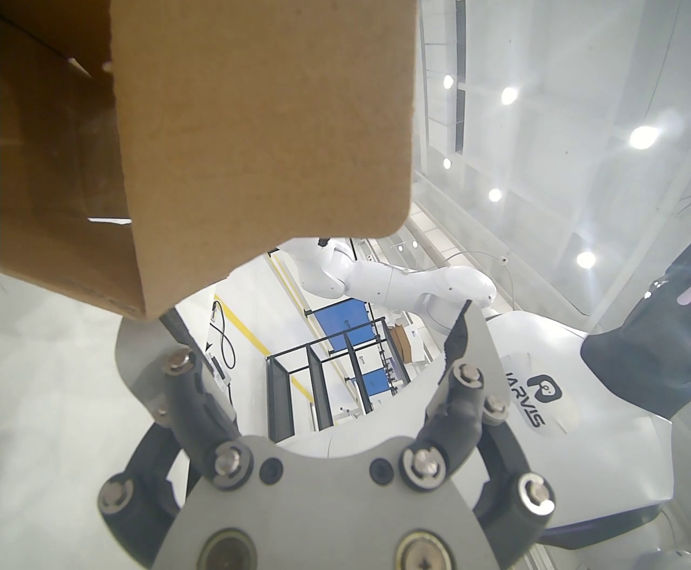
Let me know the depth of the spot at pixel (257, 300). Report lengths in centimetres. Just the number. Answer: 257.0
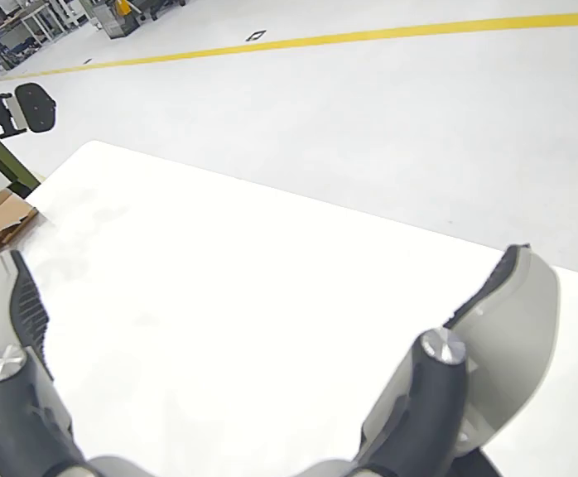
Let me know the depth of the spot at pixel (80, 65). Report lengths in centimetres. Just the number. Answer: 387.2
